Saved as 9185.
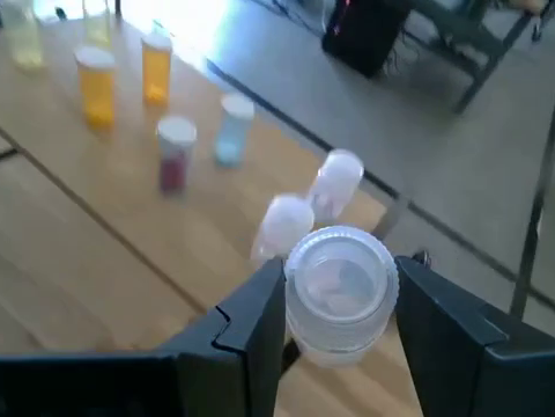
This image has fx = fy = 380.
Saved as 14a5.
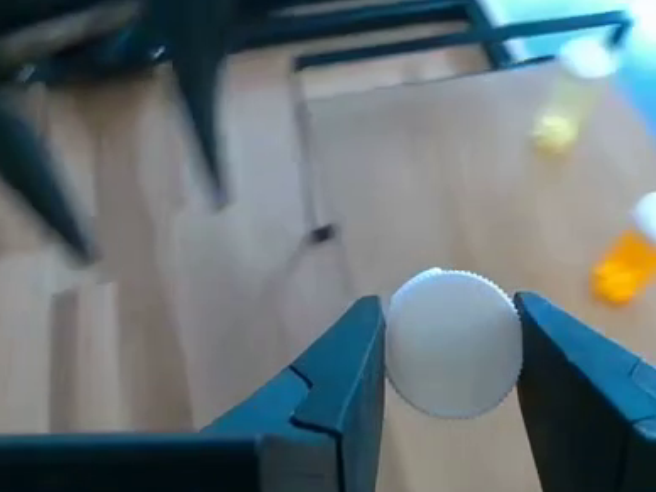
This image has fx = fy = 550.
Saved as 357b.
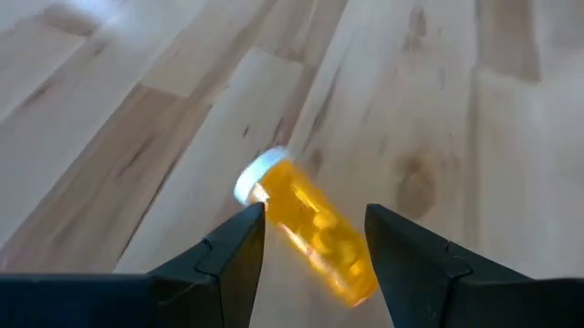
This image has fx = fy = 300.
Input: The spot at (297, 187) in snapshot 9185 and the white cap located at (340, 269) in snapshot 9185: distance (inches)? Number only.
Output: 9.7
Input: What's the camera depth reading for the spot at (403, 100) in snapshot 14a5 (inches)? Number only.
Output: 12.3
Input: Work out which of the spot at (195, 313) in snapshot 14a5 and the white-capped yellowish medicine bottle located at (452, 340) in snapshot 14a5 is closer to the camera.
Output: white-capped yellowish medicine bottle located at (452, 340) in snapshot 14a5
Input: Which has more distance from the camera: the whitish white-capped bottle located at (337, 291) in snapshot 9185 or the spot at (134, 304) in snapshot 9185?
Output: spot at (134, 304) in snapshot 9185
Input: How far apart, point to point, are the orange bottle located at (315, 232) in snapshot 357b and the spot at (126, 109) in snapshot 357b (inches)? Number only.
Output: 4.5
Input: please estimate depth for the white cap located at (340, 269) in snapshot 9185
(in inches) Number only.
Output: 4.2
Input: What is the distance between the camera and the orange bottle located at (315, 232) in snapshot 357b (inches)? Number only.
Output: 4.5
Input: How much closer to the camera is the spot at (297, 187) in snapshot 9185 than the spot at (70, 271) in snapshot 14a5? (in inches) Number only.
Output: 3.2
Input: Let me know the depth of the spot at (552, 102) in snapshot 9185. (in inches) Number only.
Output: 131.0
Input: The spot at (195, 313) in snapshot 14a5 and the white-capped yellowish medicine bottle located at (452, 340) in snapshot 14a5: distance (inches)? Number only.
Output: 13.3
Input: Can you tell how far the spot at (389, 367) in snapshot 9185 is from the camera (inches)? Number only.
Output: 16.6
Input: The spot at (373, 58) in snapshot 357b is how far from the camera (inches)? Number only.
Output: 7.2
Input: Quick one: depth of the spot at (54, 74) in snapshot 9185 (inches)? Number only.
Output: 14.0
